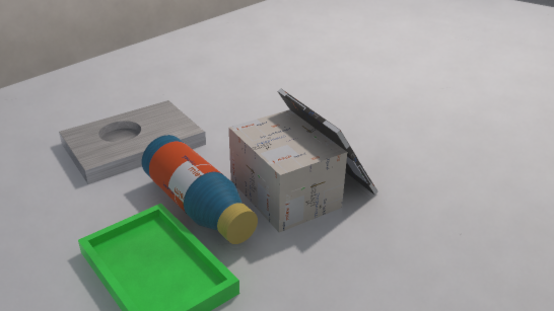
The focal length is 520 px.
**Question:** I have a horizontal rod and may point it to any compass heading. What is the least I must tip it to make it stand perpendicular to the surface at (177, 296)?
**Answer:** 90 deg

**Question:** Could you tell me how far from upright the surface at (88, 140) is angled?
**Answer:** 90 deg

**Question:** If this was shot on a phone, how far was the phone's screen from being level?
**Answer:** 57 deg

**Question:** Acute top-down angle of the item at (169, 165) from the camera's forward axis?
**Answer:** 40 deg

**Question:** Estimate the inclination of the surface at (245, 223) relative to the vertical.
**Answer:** 0 deg

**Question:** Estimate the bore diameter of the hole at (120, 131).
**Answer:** 4 centimeters

